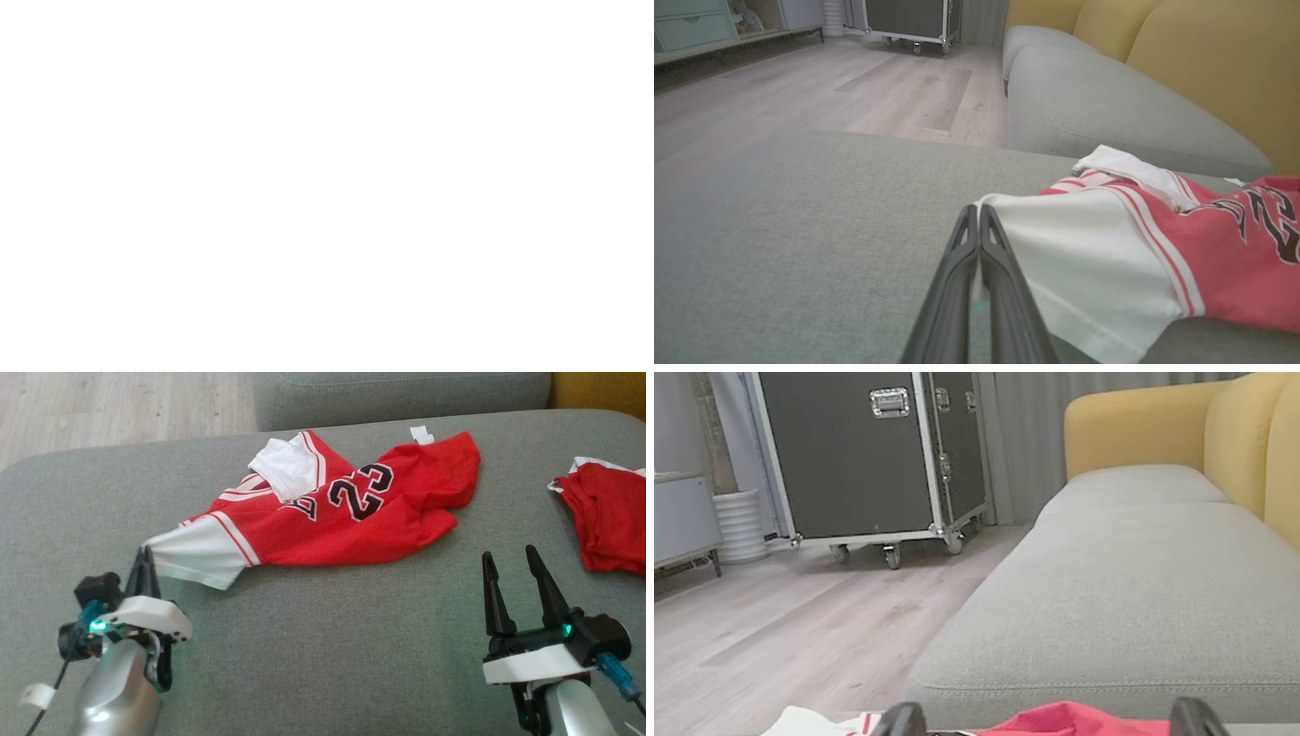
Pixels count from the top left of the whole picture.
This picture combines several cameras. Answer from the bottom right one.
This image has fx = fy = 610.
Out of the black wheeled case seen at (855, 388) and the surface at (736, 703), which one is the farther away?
the black wheeled case seen at (855, 388)

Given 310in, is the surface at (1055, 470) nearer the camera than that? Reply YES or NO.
YES

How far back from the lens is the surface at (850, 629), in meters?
roughly 1.974m

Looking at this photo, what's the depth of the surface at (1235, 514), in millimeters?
roughly 1301mm

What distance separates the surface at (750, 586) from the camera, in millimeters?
roughly 2766mm

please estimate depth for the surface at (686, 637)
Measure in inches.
roughly 82.8in

